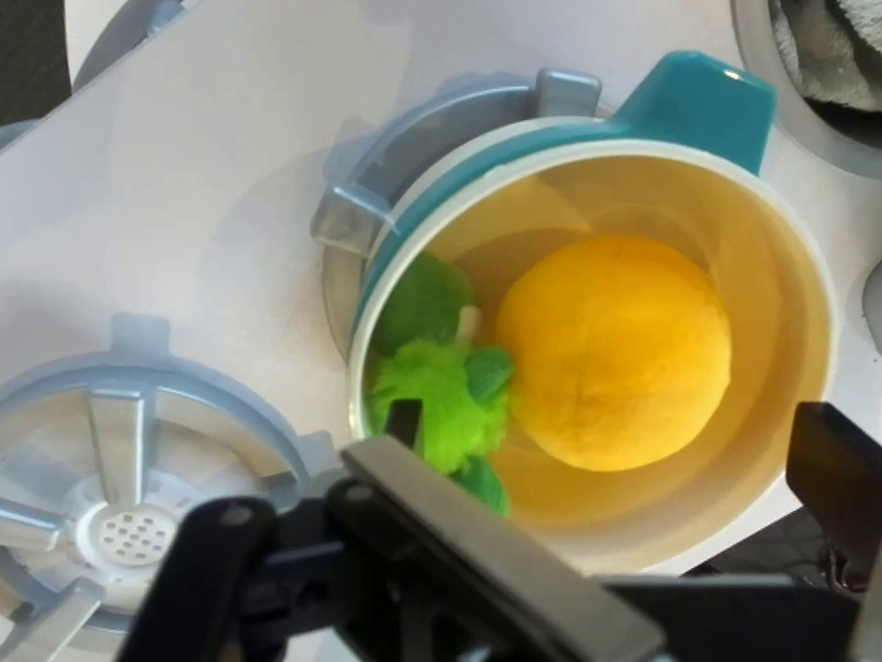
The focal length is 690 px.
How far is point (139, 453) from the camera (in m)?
0.224
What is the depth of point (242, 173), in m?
0.215
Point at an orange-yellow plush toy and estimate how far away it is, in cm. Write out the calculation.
Location: (612, 332)
Edges: (593, 239), (639, 466)
Size in the image = √((639 - 593)² + (466 - 239)²) = 232 px
Actual size ≈ 6.1 cm
Depth = focal length · actual size / size in the image = 690 · 6.1 / 232 = 18.1 cm
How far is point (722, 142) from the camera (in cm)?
15.3
